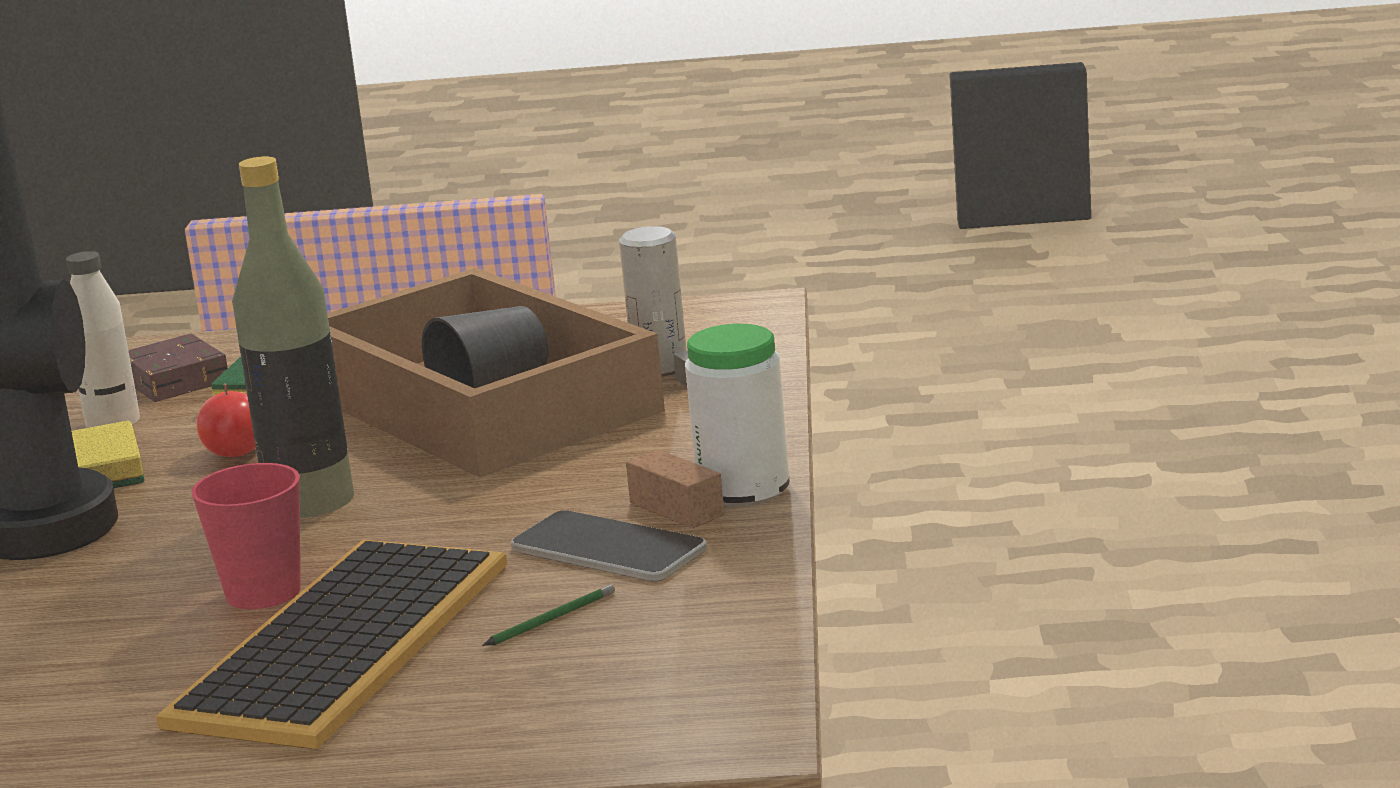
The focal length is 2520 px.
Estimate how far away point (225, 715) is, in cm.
176.7
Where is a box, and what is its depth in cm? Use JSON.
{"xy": [175, 367], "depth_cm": 242.2}
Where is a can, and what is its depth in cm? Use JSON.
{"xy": [654, 288], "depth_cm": 232.9}
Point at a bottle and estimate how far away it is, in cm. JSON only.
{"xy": [288, 351], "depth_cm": 207.0}
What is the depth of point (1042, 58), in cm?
641.3
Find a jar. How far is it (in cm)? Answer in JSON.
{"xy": [738, 411], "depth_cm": 202.7}
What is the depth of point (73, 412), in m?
2.413
